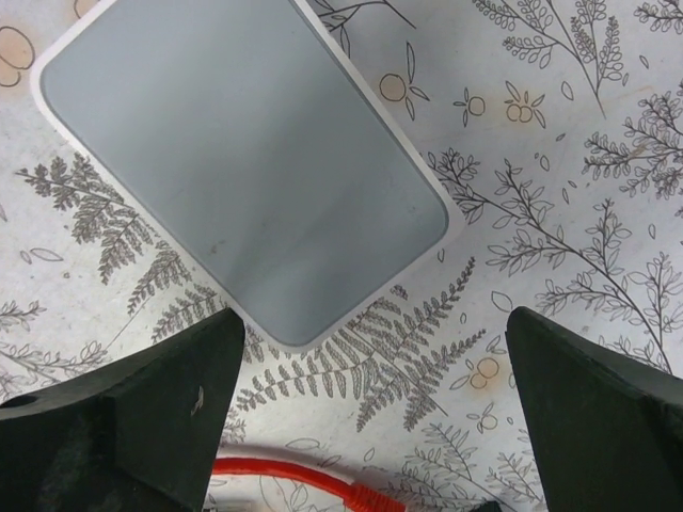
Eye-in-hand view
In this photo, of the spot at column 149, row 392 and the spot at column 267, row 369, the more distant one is the spot at column 267, row 369.
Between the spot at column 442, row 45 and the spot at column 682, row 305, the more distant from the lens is the spot at column 682, row 305.
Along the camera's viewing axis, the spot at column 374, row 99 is 0.124 metres out.
